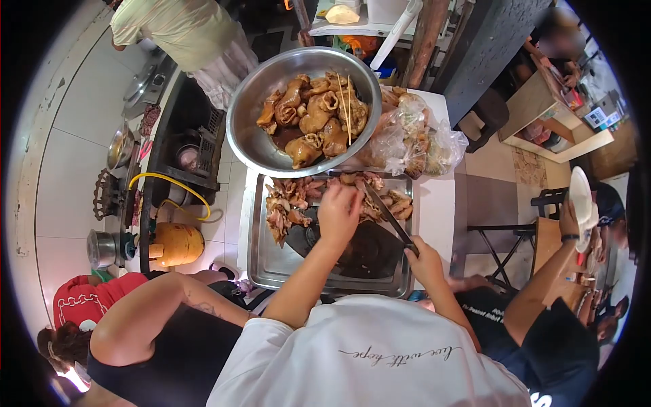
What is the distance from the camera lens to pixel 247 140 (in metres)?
0.54

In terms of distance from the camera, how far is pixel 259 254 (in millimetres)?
552

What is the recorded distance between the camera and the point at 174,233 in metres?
1.07

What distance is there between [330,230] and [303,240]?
0.565ft

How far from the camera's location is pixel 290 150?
54.4 cm

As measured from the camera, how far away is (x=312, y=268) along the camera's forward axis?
366mm

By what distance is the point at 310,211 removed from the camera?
1.755 ft

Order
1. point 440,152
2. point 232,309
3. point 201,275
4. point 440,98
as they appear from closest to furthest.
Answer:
point 232,309
point 440,152
point 440,98
point 201,275

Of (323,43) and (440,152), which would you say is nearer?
(440,152)

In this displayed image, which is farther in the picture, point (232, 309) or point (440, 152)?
point (440, 152)

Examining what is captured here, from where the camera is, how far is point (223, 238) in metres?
1.39

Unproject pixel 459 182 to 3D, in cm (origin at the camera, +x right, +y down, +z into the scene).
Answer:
(93.6, -20.4, 121.2)

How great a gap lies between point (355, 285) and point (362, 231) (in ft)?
0.48

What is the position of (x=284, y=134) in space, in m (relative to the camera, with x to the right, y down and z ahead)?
(-0.118, -0.227, 0.574)

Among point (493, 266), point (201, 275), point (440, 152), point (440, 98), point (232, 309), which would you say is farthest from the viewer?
point (201, 275)

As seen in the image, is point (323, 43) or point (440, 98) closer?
point (440, 98)

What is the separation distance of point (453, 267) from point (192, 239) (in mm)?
1793

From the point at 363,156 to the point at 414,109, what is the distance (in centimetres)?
19.1

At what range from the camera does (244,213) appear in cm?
57.0

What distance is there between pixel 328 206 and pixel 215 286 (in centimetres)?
43.4

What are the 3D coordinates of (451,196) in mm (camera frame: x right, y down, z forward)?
(349, -43, 493)

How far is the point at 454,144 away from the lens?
1.286 ft

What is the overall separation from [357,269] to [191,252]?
4.144 ft
